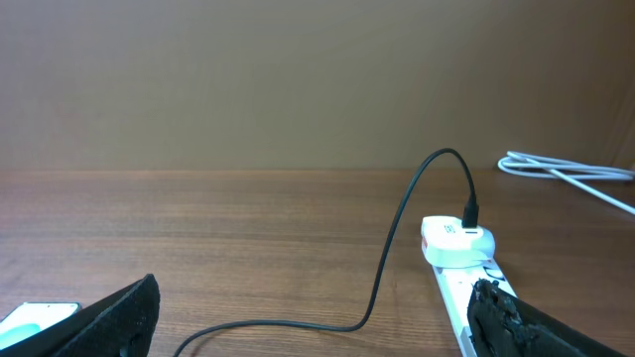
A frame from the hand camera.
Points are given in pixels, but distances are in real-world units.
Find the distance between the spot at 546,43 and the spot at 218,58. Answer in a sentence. The distance from the spot at 546,43 to the spot at 218,58 is 0.541 m.
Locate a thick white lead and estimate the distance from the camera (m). 556,171, 0.558 m
